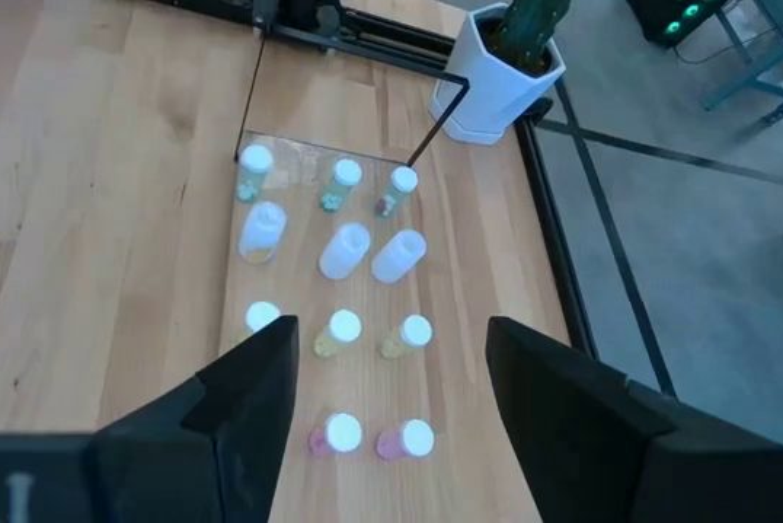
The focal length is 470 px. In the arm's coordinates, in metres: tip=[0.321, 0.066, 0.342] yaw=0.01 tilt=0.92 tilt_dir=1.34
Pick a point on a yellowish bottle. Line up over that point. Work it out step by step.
Yellowish bottle: at (409, 338)
Spot straight below the gripper: (234, 477)
Gap right in the image: about 0.123 m
Gap up in the image: about 0.103 m
Image right, in the arm's axes = (cos(yaw), sin(yaw)) = (cos(0.01), sin(0.01)) = (1.000, 0.010)
Image up, in the arm's axes = (-sin(yaw), cos(yaw)) = (-0.010, 1.000)
Move = gap right * image right + gap up * image up = 0.123 * (1.000, 0.010) + 0.103 * (-0.010, 1.000) = (0.122, 0.104) m
New position = tip + move = (0.321, 0.066) + (0.122, 0.104) = (0.443, 0.170) m
Distance to move = sqrt(0.122^2 + 0.104^2) = 0.160 m
Lined up already (within 0.02 m)? 0.160 >= 0.02, so no
